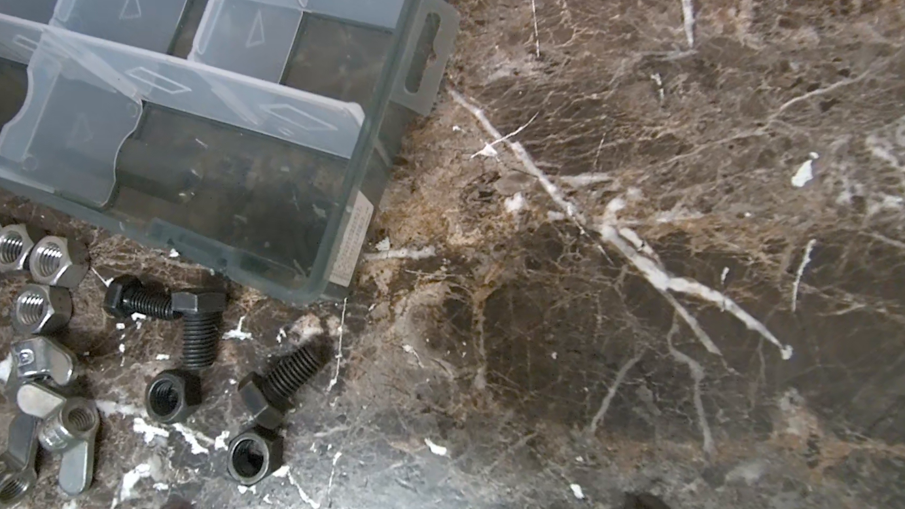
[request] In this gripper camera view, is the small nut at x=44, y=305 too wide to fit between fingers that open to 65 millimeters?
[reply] No.
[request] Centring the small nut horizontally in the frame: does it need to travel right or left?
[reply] right
